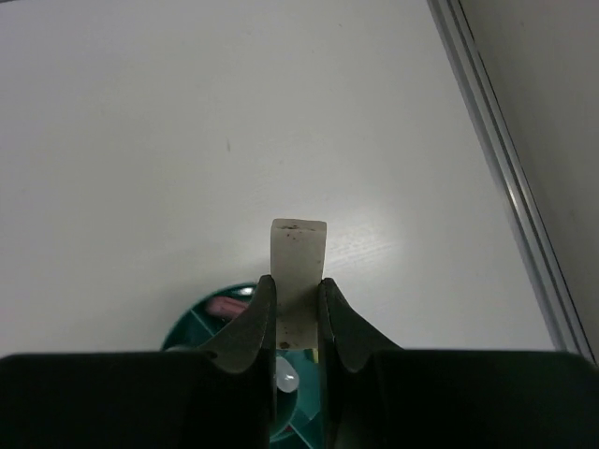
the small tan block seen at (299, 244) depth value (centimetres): 12.9
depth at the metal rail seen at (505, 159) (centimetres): 42.8
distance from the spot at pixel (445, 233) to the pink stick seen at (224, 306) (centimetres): 24.4
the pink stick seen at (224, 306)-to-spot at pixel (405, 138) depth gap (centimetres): 11.9
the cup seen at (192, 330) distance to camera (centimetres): 27.7
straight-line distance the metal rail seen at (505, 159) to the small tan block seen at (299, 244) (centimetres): 39.1
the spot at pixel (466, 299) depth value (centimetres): 38.6
